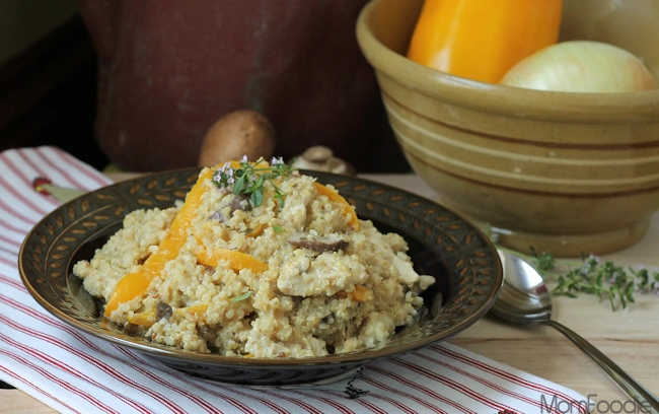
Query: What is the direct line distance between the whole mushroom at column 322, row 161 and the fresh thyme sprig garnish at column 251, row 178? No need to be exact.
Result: 0.22 metres
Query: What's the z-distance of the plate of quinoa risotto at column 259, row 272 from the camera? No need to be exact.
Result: 0.57 metres
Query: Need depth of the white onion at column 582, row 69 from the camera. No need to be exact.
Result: 0.69 metres
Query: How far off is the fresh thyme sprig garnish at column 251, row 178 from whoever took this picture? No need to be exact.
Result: 0.60 metres
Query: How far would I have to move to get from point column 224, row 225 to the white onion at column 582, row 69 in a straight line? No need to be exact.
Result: 0.24 metres
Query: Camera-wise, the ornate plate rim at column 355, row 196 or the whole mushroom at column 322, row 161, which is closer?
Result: the ornate plate rim
